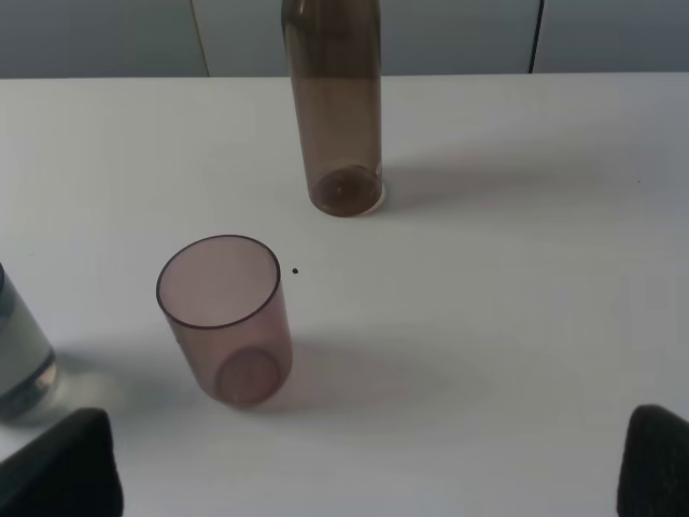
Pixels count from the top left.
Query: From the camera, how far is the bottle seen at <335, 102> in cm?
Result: 45.4 cm
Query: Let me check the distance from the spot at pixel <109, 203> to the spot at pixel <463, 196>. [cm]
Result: 30.1 cm
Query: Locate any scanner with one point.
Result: This photo doesn't show any scanner.
